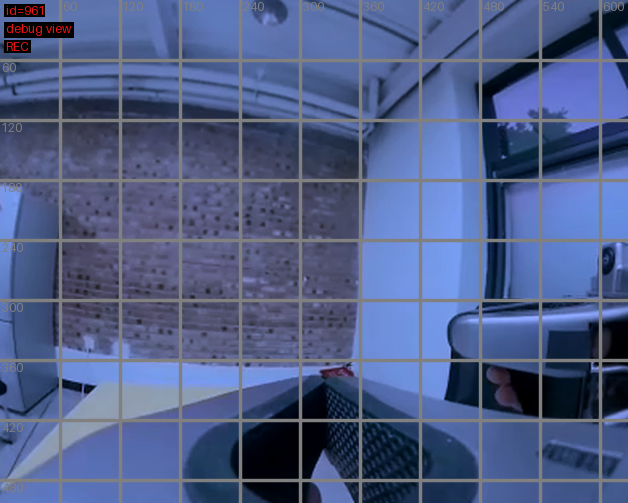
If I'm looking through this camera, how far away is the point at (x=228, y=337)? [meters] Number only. 1.81
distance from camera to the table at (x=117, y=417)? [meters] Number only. 0.48
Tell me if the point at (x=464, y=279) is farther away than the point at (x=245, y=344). No.
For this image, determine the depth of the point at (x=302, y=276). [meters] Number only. 2.02
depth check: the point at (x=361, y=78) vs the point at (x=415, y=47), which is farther point at (x=361, y=78)
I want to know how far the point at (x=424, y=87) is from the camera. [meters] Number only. 1.51
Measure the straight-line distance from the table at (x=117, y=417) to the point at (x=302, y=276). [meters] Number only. 1.62
